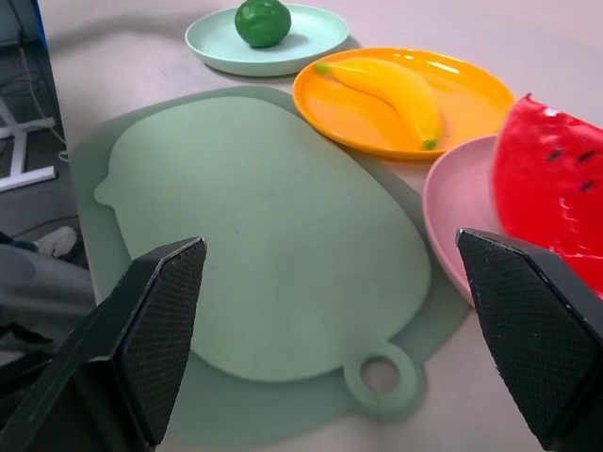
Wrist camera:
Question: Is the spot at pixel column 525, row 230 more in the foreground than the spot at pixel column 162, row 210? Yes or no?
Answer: Yes.

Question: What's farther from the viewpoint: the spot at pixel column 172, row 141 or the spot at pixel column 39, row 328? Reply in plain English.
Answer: That would be the spot at pixel column 39, row 328.

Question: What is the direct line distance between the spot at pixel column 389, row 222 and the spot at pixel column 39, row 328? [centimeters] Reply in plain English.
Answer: Around 41.8 cm, point to point.

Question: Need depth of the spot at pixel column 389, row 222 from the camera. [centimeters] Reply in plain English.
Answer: 24.1 cm, roughly.

